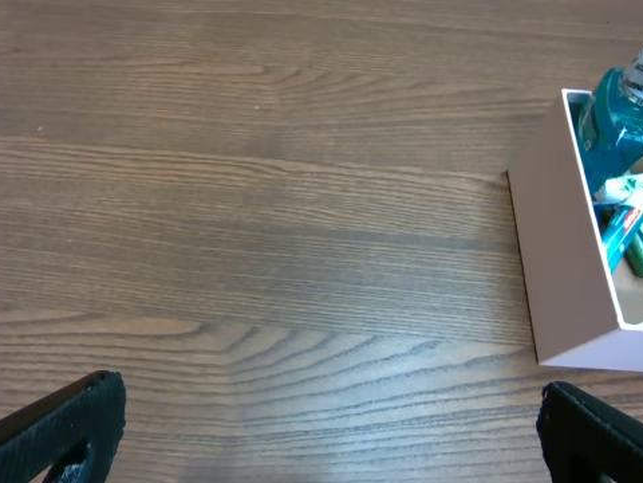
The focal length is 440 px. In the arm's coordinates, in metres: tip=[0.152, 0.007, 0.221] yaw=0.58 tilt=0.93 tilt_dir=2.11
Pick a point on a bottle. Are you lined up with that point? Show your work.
Bottle: at (636, 89)
Where the gripper would land if it went straight down: (307, 444)
Offset right in the picture: about 0.190 m
Offset up in the picture: about 0.190 m
Picture right, in the arm's axes = (cos(yaw), sin(yaw)) = (cos(0.58), sin(0.58)) = (0.836, 0.548)
Picture up, in the arm's axes = (-sin(yaw), cos(yaw)) = (-0.548, 0.836)
Move = offset right * picture right + offset up * picture up = 0.190 * (0.836, 0.548) + 0.190 * (-0.548, 0.836) = (0.055, 0.263) m
Target = tip + move = (0.152, 0.007) + (0.055, 0.263) = (0.207, 0.270) m
Distance to move = sqrt(0.055^2 + 0.263^2) = 0.269 m
Lined up (within 0.02 m)? 0.269 >= 0.02, so no
